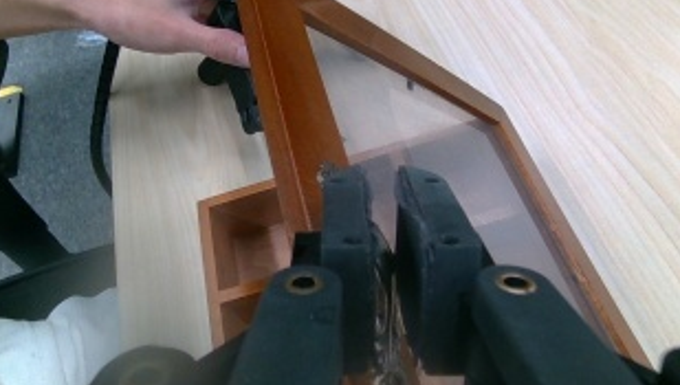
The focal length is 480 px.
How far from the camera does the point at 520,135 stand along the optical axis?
1.163 feet

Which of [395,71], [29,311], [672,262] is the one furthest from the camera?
[29,311]

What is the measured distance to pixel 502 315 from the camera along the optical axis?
65mm

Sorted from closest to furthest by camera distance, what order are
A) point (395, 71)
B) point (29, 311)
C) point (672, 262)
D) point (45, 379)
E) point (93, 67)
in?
1. point (395, 71)
2. point (672, 262)
3. point (45, 379)
4. point (29, 311)
5. point (93, 67)

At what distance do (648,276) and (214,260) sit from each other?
0.27 meters

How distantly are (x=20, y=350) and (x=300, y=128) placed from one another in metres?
0.36

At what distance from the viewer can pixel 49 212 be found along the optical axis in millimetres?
1161

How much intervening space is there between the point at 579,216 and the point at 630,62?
0.15m

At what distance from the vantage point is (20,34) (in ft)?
1.08

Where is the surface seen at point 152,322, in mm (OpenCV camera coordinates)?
(-127, 88, 324)

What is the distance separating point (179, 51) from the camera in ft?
1.03

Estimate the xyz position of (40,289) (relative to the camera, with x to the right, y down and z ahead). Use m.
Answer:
(-0.312, 0.101, 0.495)

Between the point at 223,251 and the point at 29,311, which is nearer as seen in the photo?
the point at 223,251

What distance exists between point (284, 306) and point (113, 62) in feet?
1.39

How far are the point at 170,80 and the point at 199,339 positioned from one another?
24.0 centimetres

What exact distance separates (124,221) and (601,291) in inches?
12.91

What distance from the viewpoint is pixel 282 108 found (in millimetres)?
159

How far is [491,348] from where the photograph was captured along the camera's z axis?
2.66 inches

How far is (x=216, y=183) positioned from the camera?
0.37 metres

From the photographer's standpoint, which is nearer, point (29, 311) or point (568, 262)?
point (568, 262)

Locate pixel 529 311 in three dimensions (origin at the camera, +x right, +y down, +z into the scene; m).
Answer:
(0.026, 0.016, 0.066)

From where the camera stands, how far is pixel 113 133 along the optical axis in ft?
1.34

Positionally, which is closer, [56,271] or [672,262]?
[672,262]
